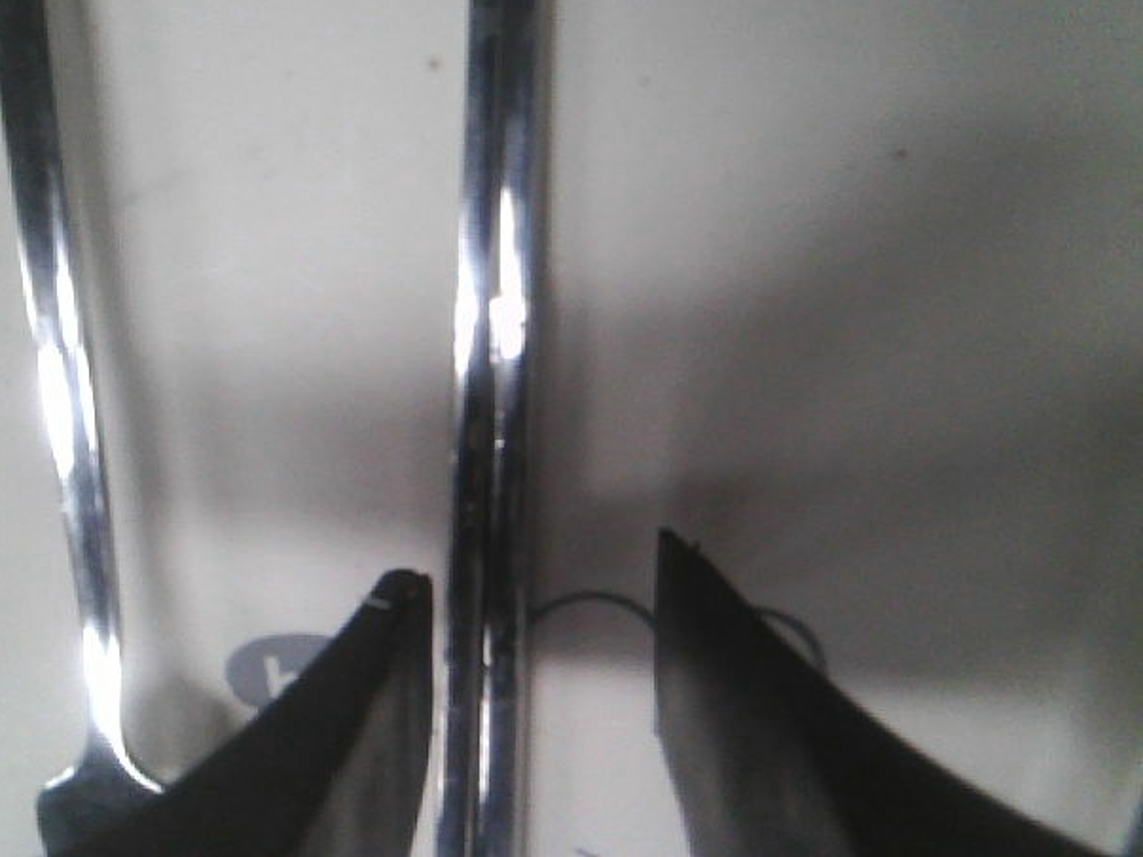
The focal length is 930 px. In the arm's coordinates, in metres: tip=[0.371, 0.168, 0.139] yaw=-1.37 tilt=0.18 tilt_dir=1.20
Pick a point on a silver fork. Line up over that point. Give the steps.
Silver fork: at (105, 785)
Spot straight below the gripper: (571, 573)
Gap right in the image: about -0.066 m
Gap up in the image: about -0.028 m
Image right, in the arm's axes = (cos(yaw), sin(yaw)) = (cos(-1.37), sin(-1.37)) = (0.199, -0.980)
Image up, in the arm's axes = (-sin(yaw), cos(yaw)) = (0.980, 0.199)
Move = gap right * image right + gap up * image up = -0.066 * (0.199, -0.980) + (-0.028) * (0.980, 0.199) = (-0.041, 0.059) m
Target = tip + move = (0.371, 0.168) + (-0.041, 0.059) = (0.330, 0.227) m
Length of the move = sqrt((-0.041)^2 + 0.059^2) = 0.072 m
Lined up before the move (within 0.02 m)? 0.072 >= 0.02, so no
